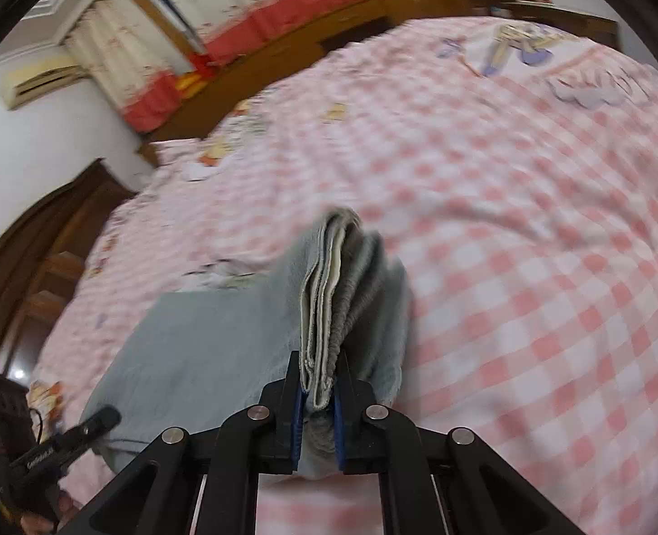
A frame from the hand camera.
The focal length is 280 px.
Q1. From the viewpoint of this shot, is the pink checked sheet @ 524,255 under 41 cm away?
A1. Yes.

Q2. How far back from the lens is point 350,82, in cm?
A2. About 45.1 cm.

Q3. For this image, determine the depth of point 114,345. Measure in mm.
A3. About 446 mm.

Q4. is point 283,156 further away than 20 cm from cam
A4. Yes.

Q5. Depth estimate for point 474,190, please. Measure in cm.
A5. About 21.5 cm.

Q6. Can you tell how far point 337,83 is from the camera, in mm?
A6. About 478 mm.

